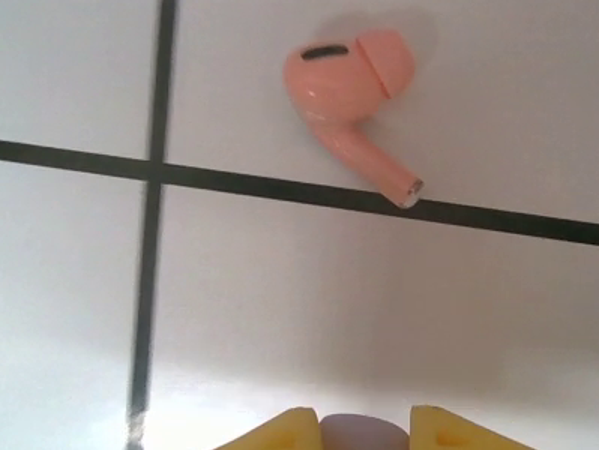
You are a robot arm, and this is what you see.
If you stretched a string from the pink earbud at x=352, y=101 straight to point x=562, y=294, how long would it be? Roughly is fine.
Roughly 53 mm
Camera distance of the pink earbud at x=352, y=101? Roughly is fine.
Roughly 98 mm
Is distance camera to point x=296, y=447 smaller than 30 mm? True or false?
False
I need the actual distance from point x=457, y=311 to point x=123, y=119, not the on-screen one. Roughly is fine.
Roughly 74 mm
From this vantage point, how far off is point x=562, y=294? Roughly is fine.
Roughly 106 mm
